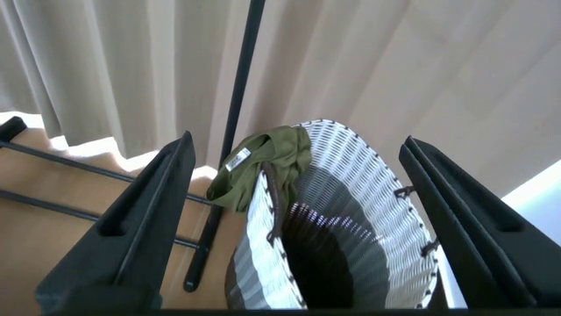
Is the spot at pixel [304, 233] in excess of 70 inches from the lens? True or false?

False

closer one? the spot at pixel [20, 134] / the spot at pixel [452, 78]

The spot at pixel [452, 78]

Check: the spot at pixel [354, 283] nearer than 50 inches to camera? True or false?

True

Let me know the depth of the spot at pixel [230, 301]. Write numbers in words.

Twenty-nine inches

